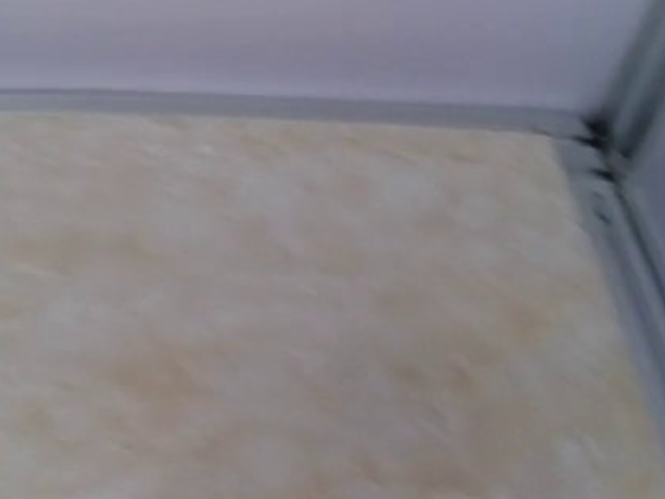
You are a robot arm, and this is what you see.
<question>Depth reading at the spot at pixel (x=203, y=431)?
[a] 628 millimetres
[b] 1289 millimetres
[c] 149 millimetres
[d] 306 millimetres</question>
<answer>[d] 306 millimetres</answer>
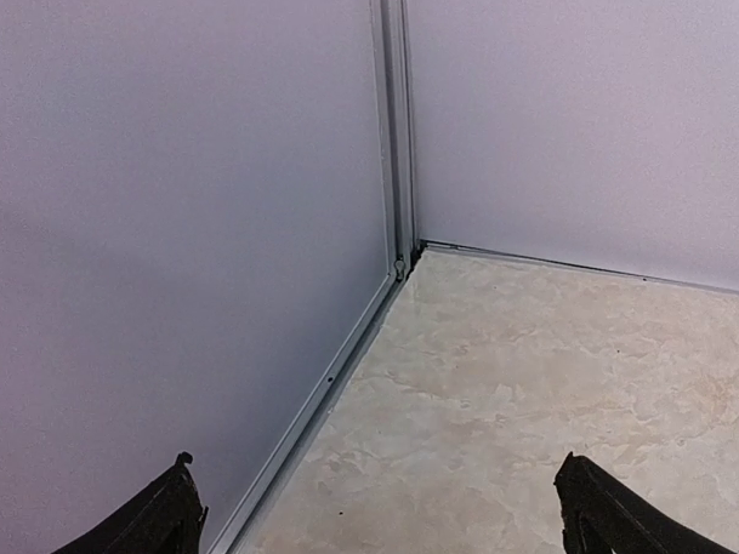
<question>Depth reading at the spot at pixel (x=147, y=460)?
[a] 25 millimetres
[b] 48 millimetres
[c] 184 millimetres
[d] 94 millimetres</question>
<answer>[c] 184 millimetres</answer>
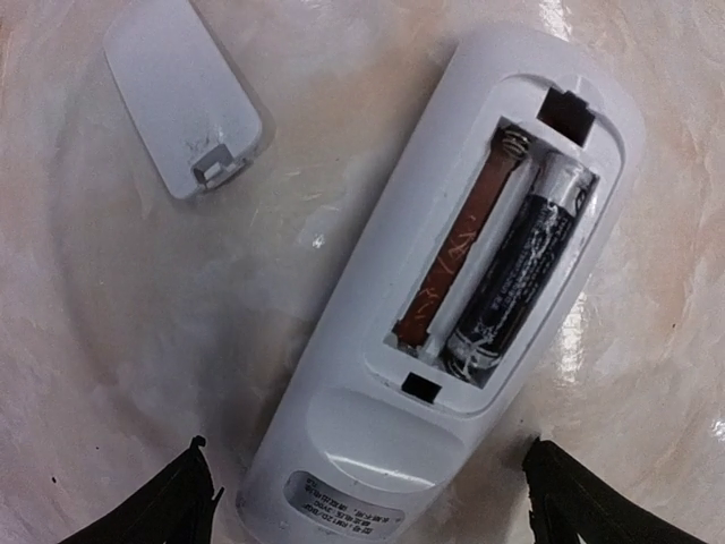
<question>Depth reading at the spot at pixel (x=419, y=241)?
[a] 69 millimetres
[b] 44 millimetres</question>
<answer>[a] 69 millimetres</answer>
